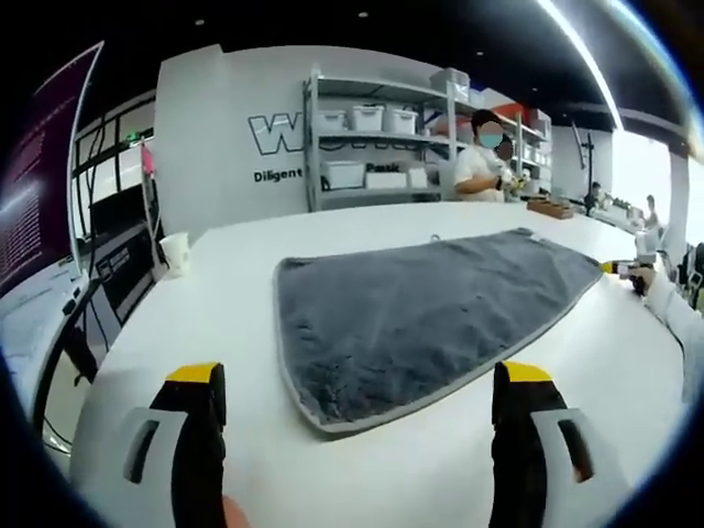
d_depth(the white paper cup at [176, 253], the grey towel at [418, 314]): 12.8 centimeters
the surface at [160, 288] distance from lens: 35.4 centimeters
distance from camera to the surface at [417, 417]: 15.3 centimeters
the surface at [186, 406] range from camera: 6.5 centimeters
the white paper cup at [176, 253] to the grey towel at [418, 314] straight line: 48.2 centimeters
